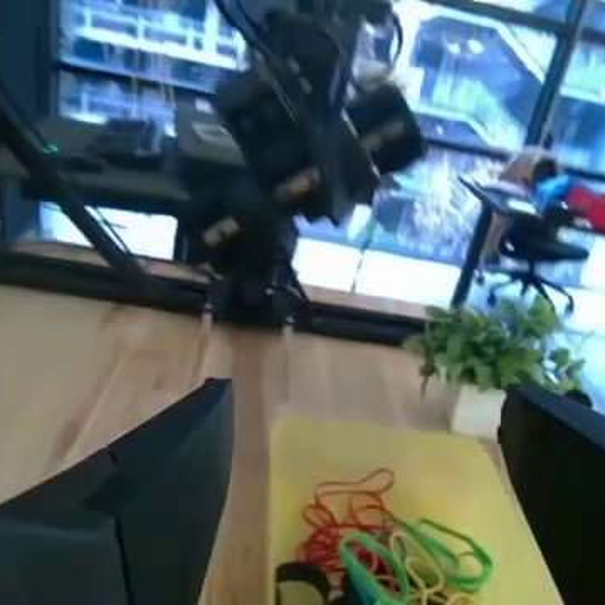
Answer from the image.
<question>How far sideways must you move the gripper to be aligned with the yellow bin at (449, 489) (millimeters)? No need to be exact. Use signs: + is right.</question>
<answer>+103</answer>
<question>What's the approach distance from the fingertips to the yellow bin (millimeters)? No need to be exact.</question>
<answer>299</answer>
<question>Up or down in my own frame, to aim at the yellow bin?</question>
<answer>down</answer>
